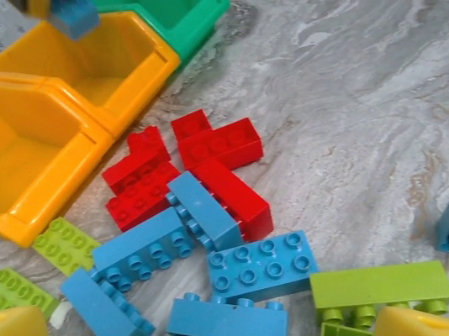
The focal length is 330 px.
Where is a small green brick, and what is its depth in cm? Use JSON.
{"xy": [64, 245], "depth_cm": 25.0}
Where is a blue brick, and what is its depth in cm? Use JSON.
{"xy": [242, 323], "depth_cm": 16.9}
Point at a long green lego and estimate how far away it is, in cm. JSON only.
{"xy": [354, 291], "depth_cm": 16.4}
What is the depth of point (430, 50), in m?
0.30
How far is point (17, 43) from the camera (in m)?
0.37
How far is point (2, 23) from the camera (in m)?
0.56
